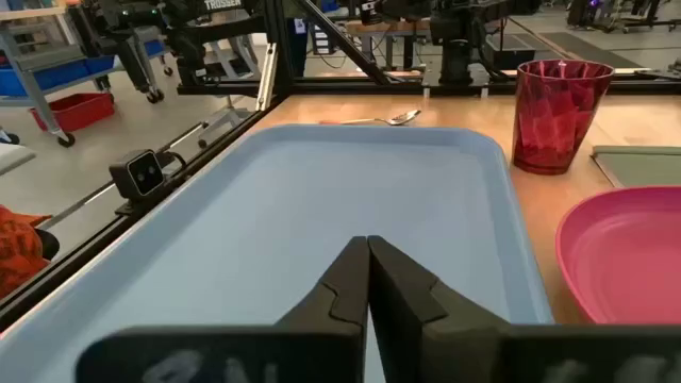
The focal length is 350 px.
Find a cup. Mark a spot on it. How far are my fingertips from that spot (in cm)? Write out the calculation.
Where the fingertips would meet: pixel (373, 250), depth ≈ 10.9 cm
Cup: pixel (561, 86), depth ≈ 34.7 cm
Forward = object depth - fingertip depth = 34.7 - 10.9 = 23.8 cm
Right of the fingertips ≈ 21.4 cm
Down from the fingertips ≈ -12.6 cm
Distance = √(forward² + right² + down²) = √(23.8² + 21.4² + (-12.6)²) = 34.4 cm
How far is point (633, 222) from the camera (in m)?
0.290
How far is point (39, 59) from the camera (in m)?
2.593
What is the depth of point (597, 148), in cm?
42.9
